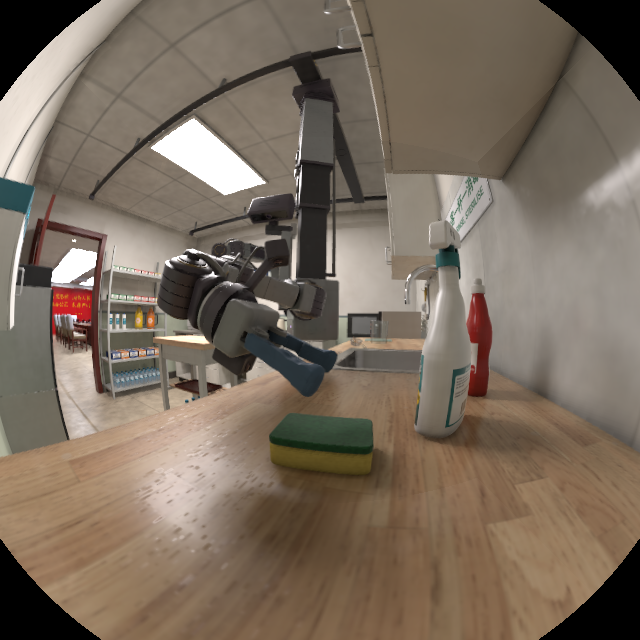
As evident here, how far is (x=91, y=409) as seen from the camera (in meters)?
1.577

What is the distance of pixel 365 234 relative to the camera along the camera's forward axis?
2945mm

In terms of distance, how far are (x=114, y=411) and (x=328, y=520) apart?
2.922m

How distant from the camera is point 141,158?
1.411 metres

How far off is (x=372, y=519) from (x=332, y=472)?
2.55 inches

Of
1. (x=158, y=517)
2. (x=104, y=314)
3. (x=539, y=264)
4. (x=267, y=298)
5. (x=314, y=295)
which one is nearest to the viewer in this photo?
(x=158, y=517)

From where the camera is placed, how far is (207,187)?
7.330 feet

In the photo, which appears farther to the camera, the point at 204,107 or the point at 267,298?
the point at 204,107

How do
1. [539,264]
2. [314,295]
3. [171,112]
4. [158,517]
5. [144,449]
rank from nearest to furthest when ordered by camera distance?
[158,517] < [144,449] < [539,264] < [314,295] < [171,112]

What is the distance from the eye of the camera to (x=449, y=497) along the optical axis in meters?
0.126

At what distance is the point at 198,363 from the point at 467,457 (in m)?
1.640

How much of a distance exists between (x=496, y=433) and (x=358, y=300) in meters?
2.805

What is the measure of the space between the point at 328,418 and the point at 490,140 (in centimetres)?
58.2

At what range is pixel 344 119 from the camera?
52.19 inches

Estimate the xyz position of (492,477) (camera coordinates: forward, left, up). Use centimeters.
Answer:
(13.3, -15.4, -14.0)

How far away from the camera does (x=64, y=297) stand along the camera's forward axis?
7.326m

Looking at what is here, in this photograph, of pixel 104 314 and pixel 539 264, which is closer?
pixel 539 264

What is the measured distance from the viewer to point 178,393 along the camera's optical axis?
2723mm

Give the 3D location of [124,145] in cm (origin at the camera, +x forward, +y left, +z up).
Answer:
(114.3, 177.3, 158.2)

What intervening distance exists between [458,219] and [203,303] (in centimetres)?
103.1

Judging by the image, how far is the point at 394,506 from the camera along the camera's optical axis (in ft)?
0.421

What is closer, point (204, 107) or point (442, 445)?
point (442, 445)

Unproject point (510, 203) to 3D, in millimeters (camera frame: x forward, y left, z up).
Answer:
(384, -464, 284)
